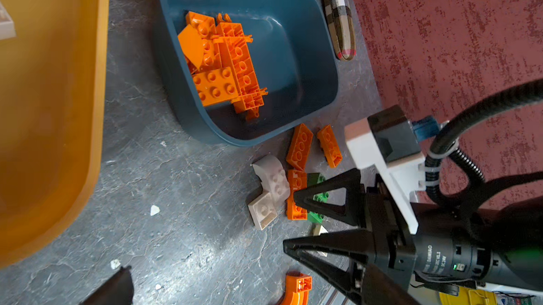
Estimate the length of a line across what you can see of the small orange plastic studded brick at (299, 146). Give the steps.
Real span ≈ 6.7 cm
Edge pixels: (294, 167), (305, 126)
Apparent span = √((305 - 294)² + (167 - 126)²) = 42 px
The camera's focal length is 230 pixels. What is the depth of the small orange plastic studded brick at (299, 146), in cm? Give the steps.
Distance from the camera = focal length · real span / apparent span = 230 · 6.7 / 42 = 36.7 cm
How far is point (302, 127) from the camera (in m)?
0.36
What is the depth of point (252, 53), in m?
0.32
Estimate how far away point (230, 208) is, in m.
0.27
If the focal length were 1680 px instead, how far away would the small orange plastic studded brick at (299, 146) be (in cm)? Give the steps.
Distance from the camera = focal length · real span / apparent span = 1680 · 6.7 / 42 = 268.0 cm
